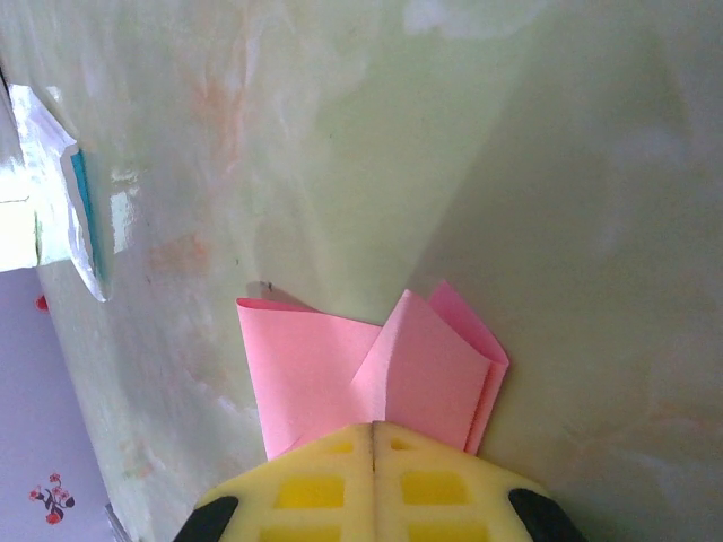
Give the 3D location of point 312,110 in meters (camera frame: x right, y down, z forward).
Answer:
(-0.010, -0.031, 0.085)

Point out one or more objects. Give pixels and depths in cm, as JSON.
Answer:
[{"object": "folded pink layers", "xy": [339, 373], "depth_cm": 9.9}]

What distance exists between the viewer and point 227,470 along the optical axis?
0.18 metres

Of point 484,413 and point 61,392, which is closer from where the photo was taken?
point 484,413

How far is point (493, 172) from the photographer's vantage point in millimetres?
61

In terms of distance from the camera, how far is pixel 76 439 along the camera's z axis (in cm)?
63.3

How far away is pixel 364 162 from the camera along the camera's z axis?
0.258 ft

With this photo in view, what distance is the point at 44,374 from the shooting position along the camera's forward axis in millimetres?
614

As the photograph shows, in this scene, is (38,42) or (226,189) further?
(38,42)

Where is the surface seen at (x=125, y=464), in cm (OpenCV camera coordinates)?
(-21.6, 17.4, 39.4)

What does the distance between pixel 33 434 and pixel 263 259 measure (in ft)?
2.27

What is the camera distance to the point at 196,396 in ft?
0.61

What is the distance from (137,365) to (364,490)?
235 millimetres

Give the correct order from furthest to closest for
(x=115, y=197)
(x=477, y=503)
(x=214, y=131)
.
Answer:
(x=115, y=197)
(x=214, y=131)
(x=477, y=503)

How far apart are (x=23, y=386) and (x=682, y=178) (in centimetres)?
76.6

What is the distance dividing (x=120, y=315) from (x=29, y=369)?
0.49 metres

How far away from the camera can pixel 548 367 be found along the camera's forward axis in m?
0.06

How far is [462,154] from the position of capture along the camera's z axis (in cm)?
6.4
